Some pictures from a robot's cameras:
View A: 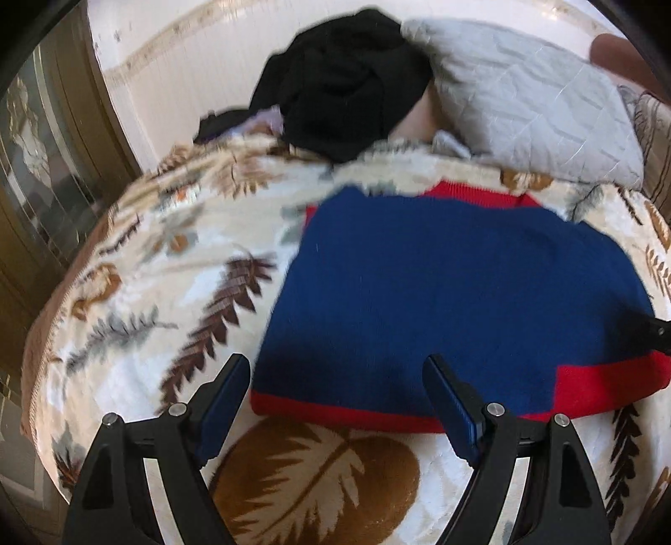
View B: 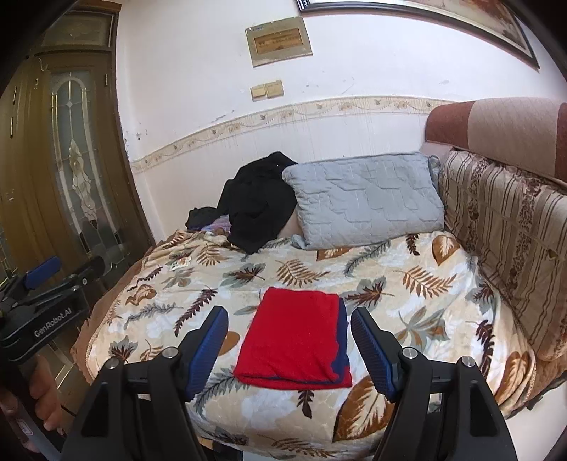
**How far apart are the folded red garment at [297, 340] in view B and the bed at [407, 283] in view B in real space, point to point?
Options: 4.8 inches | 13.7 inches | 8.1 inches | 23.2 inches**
13.7 inches

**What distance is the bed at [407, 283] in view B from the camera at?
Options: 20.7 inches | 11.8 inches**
20.7 inches

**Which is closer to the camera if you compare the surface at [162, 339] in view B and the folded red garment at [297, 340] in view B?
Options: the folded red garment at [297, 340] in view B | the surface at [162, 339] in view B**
the folded red garment at [297, 340] in view B

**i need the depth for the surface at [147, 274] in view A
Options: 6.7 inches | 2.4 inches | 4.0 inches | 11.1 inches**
11.1 inches

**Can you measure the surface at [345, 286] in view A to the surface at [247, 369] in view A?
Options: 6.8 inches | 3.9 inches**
3.9 inches

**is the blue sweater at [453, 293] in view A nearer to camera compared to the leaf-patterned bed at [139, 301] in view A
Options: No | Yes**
Yes

